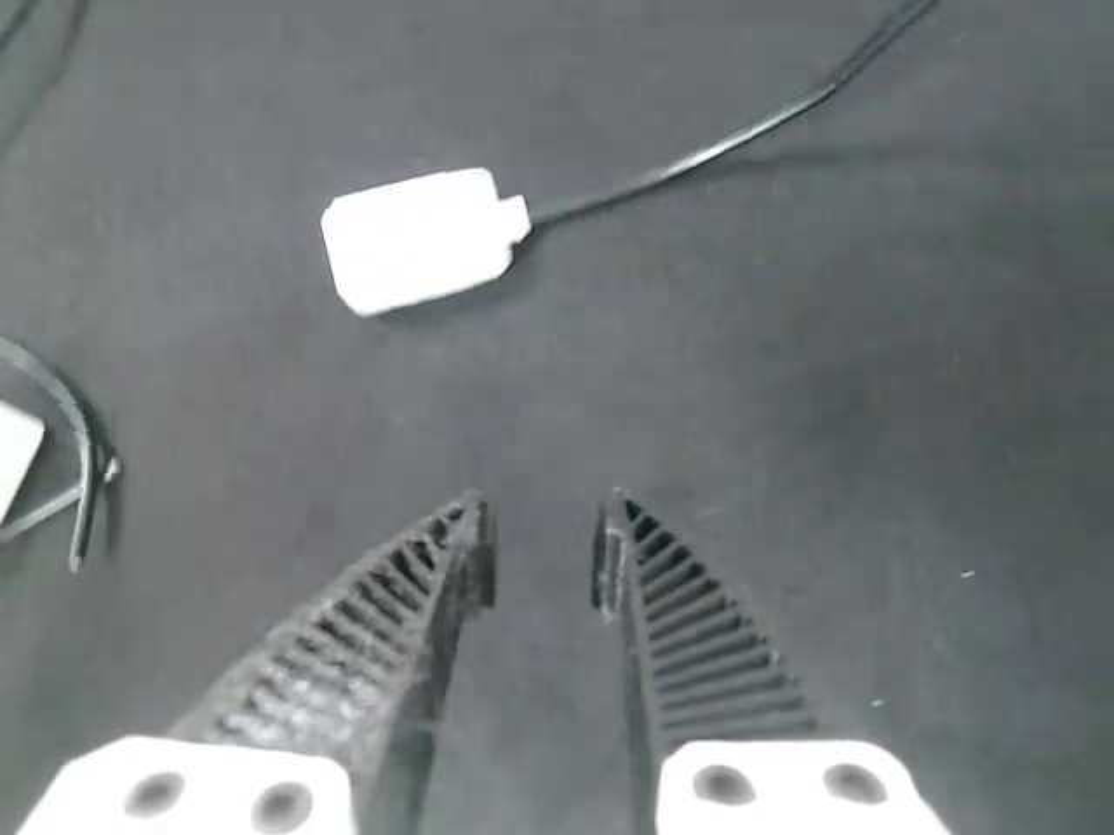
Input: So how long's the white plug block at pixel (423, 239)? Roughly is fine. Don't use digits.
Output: Six centimetres.
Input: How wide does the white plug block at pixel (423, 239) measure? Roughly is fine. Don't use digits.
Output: Three centimetres.
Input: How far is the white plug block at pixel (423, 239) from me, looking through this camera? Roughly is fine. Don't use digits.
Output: Twenty-two centimetres.
